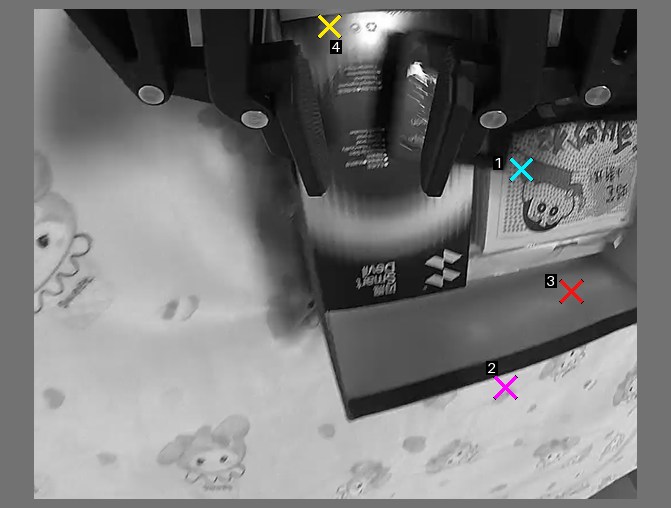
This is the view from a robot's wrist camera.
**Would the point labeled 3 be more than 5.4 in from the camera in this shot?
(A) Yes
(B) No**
A

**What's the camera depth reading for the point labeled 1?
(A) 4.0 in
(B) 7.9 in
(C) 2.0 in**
B

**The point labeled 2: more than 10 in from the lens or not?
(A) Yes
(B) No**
A

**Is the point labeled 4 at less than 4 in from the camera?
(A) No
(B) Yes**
A

